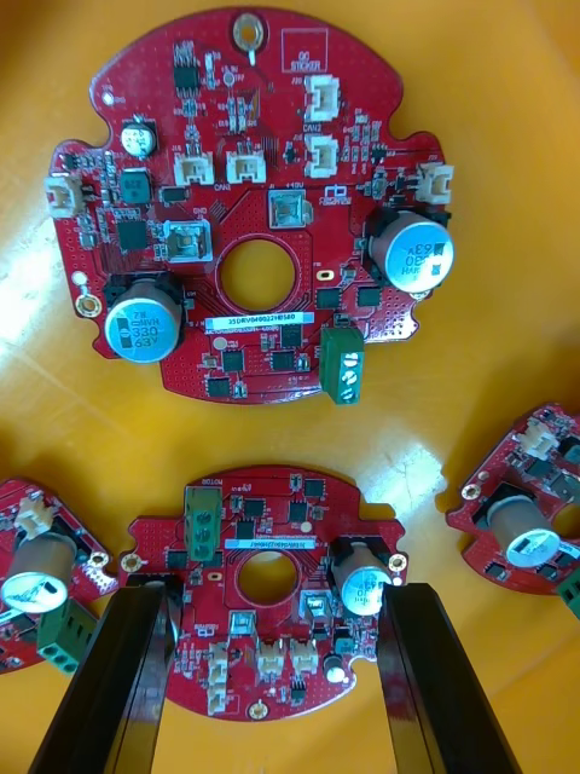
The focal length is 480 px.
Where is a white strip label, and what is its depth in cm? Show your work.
Pixel: (259, 321)
Edges: (205, 326), (313, 317)
Apparent span = √((313 - 205)² + (326 - 317)²) = 108 px
True span ≈ 2.8 cm
Depth = focal length × true span / apparent span = 480 × 2.8 / 108 = 12.4 cm
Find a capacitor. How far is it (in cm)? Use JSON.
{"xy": [141, 328], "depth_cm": 10.3}
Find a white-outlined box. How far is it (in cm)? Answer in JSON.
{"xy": [306, 52], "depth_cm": 9.6}
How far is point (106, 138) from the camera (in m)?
0.108
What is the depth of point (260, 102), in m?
0.099
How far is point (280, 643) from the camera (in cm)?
15.1
